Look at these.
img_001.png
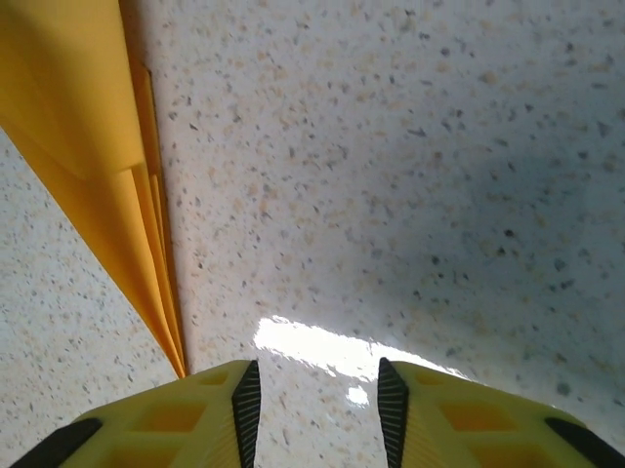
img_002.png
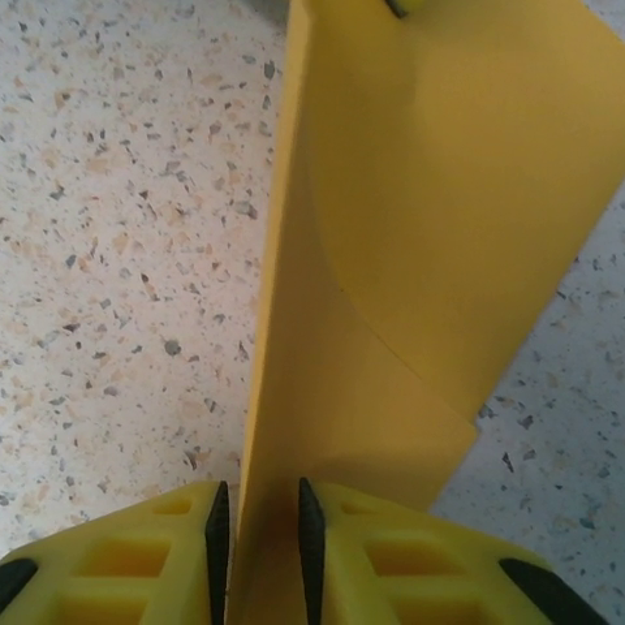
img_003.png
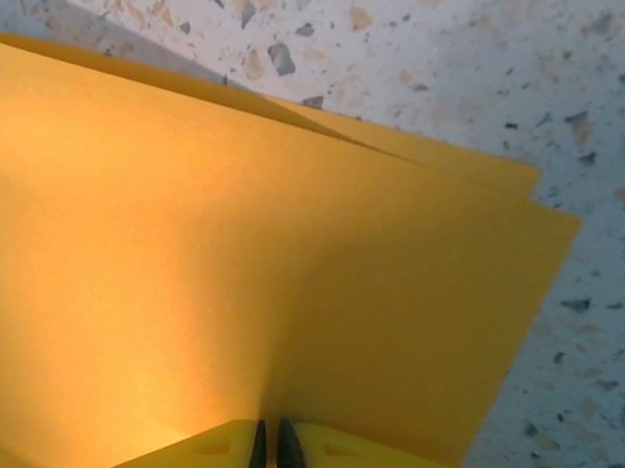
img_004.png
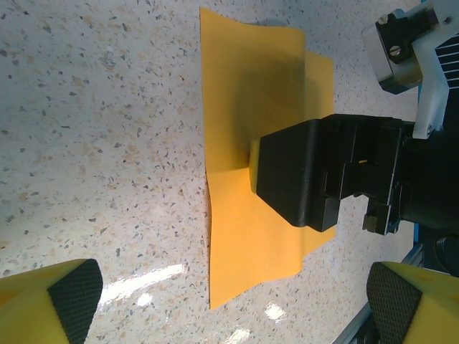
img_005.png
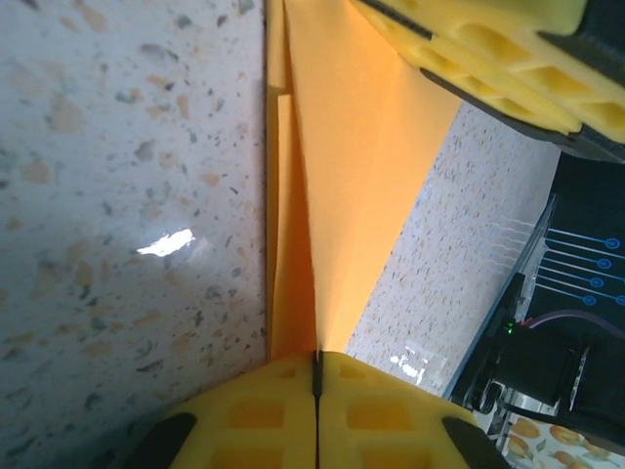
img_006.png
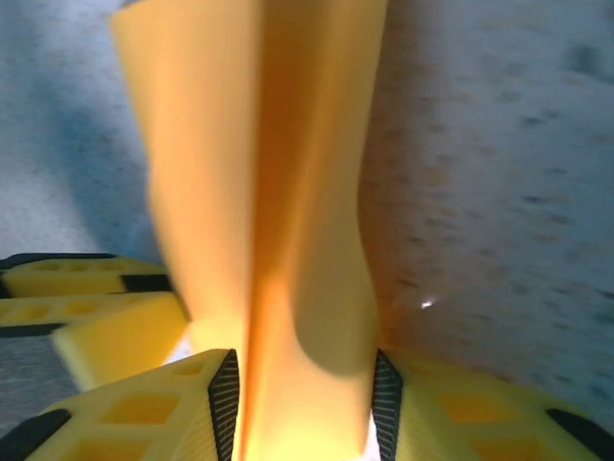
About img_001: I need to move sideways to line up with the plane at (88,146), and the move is 10.2 cm to the left.
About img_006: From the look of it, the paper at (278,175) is 9.1 cm from the camera.
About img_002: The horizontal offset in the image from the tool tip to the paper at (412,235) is 3.5 cm to the right.
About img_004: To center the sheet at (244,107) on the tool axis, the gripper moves 0.7 cm to the right and 2.2 cm up.
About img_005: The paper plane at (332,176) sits 4.8 cm from the gripper's fingertips.
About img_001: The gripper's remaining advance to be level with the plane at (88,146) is 10.1 cm.
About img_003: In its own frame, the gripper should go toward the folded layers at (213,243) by 1.0 cm to the left and 3.5 cm up.
